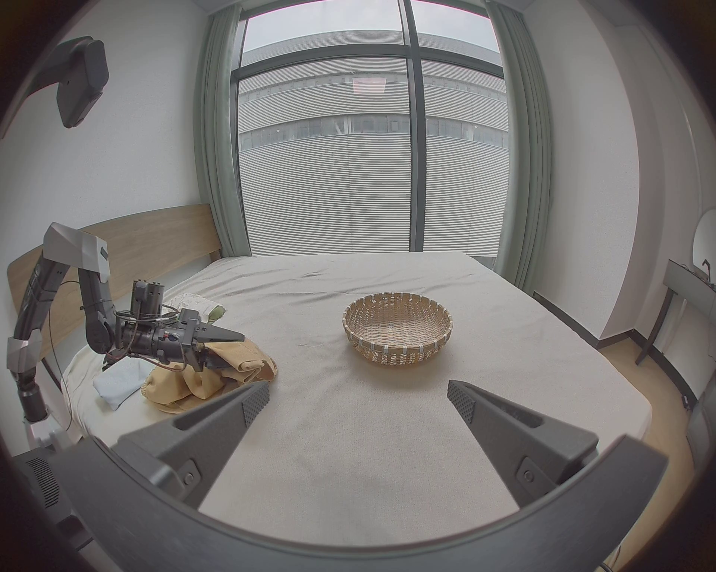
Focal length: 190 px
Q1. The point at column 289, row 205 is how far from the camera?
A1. 139.8 cm

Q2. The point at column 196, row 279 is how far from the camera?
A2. 99.6 cm

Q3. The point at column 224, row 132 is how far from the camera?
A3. 100.6 cm

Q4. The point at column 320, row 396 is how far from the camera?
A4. 35.5 cm

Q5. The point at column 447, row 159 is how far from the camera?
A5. 113.9 cm

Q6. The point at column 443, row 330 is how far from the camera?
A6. 45.6 cm

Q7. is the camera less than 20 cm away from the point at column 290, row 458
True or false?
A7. false

